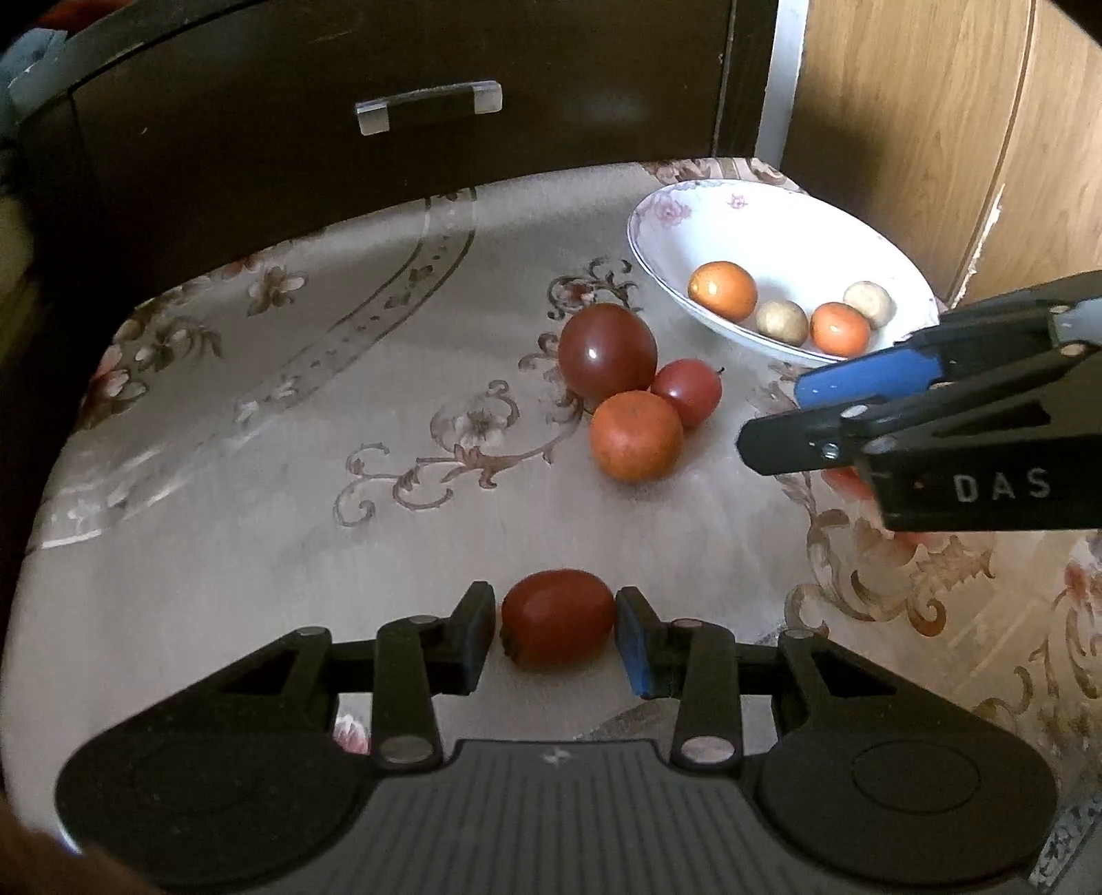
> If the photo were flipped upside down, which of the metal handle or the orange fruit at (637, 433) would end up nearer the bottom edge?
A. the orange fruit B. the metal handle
B. the metal handle
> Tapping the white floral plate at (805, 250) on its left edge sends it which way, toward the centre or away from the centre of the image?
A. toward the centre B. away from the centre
B. away from the centre
